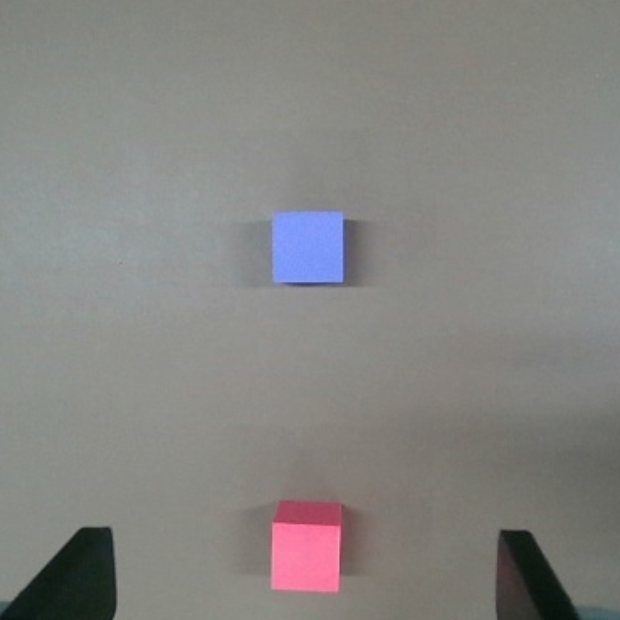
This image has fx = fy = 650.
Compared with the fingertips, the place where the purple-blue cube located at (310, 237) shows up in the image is higher.
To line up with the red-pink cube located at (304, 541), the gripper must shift left.
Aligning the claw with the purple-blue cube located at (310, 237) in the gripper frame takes 2.2 centimetres left and 9.9 centimetres up.
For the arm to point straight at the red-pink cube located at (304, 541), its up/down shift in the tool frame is 17.1 centimetres down.
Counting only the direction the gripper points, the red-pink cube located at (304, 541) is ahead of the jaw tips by 40.3 centimetres.
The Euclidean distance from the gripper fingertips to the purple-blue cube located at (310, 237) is 41.8 centimetres.
